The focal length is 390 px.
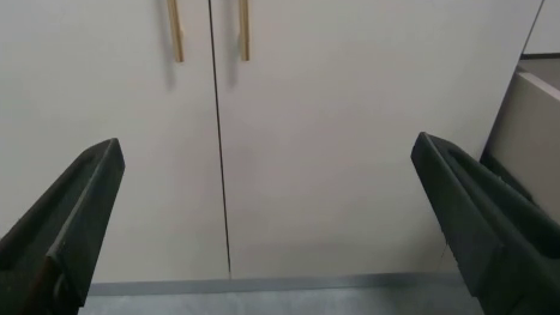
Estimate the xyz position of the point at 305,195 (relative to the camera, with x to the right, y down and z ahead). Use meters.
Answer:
(0.042, 0.066, 0.683)

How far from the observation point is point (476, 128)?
25.17 inches

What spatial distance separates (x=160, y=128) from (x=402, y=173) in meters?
0.398

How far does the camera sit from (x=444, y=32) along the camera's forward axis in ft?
1.767

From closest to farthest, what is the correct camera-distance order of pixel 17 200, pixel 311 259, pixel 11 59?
pixel 11 59 < pixel 17 200 < pixel 311 259

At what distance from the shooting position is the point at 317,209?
2.311 ft

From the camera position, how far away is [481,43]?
0.555 meters

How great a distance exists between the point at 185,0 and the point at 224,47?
2.93 inches

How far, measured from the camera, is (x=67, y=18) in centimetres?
45.9

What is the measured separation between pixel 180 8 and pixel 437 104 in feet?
1.270

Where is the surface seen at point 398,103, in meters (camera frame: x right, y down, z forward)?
(0.171, -0.078, 0.594)

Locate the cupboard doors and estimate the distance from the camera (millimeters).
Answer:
[224, 102], 556 millimeters

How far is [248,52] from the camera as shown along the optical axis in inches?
19.57

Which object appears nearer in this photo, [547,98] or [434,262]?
[547,98]

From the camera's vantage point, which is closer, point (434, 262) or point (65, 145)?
point (65, 145)

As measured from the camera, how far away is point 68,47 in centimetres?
47.9

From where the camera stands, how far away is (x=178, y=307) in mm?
869

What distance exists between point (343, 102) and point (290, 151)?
0.110m
